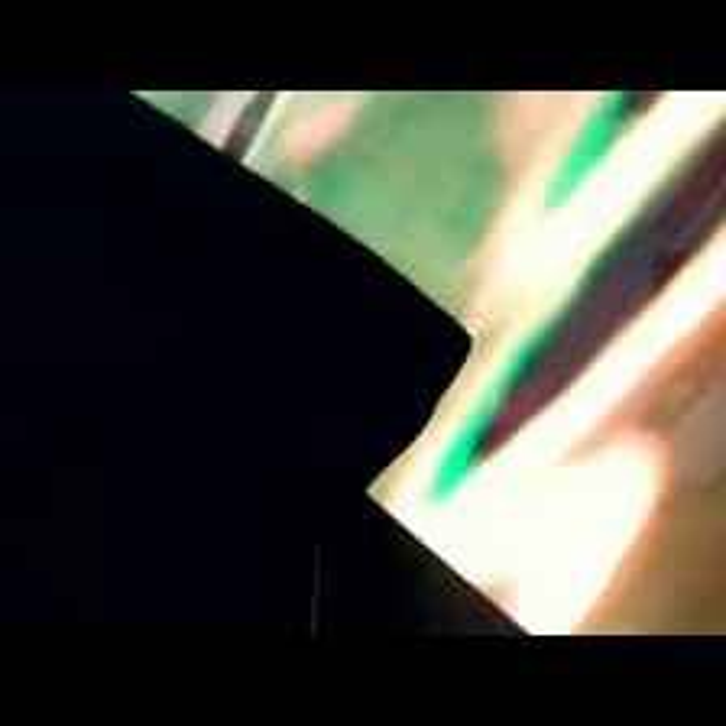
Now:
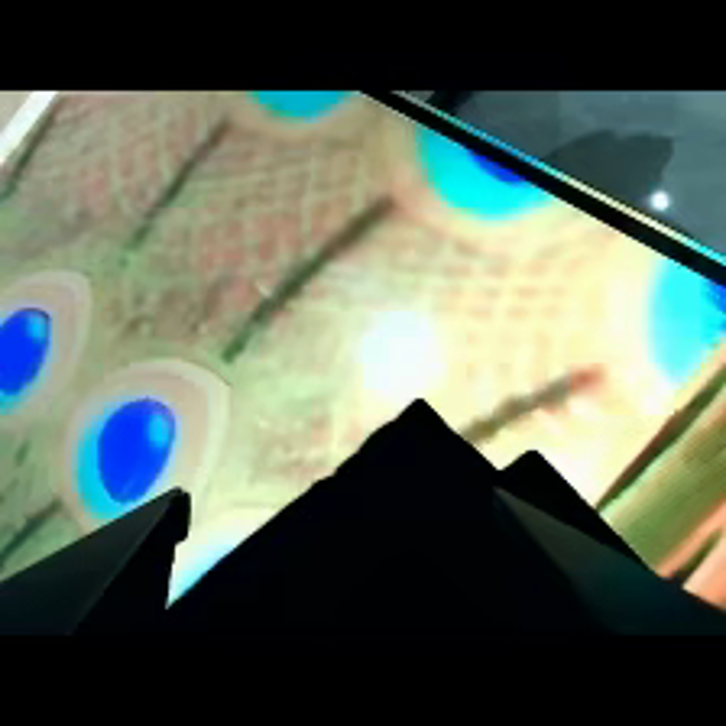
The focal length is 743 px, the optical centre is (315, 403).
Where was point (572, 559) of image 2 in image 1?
on the gripper
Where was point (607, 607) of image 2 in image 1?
on the gripper
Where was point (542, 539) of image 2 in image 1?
on the gripper
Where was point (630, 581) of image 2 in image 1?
on the gripper
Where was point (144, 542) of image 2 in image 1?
on the gripper
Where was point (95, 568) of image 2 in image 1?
on the gripper
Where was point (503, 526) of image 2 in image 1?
on the gripper
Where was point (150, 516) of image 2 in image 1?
on the gripper
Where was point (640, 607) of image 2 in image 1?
on the gripper
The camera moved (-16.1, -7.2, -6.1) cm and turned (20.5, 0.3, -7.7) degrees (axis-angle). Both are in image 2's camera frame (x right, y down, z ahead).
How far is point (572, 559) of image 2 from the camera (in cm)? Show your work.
Same point in image 1: it moves with the camera, so can't triangulate
Estimated depth ≈ 13.0 cm
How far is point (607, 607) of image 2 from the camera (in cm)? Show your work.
Same point in image 1: it moves with the camera, so can't triangulate
Estimated depth ≈ 11.5 cm
